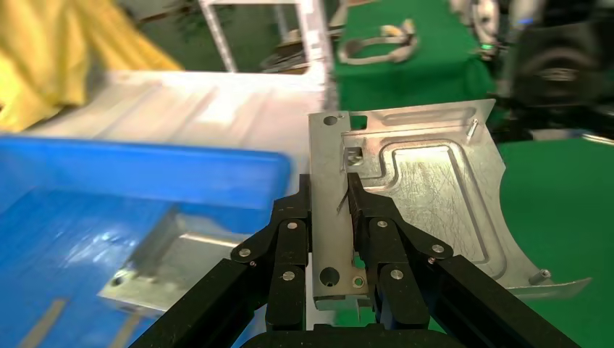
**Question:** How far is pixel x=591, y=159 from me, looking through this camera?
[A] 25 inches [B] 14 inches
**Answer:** [A]

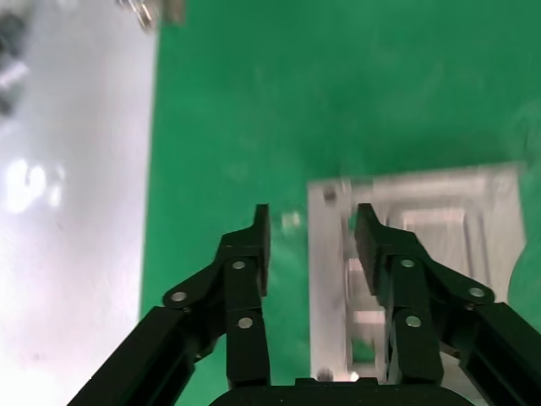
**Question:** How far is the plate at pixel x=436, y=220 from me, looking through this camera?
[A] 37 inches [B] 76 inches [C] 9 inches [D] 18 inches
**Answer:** [C]

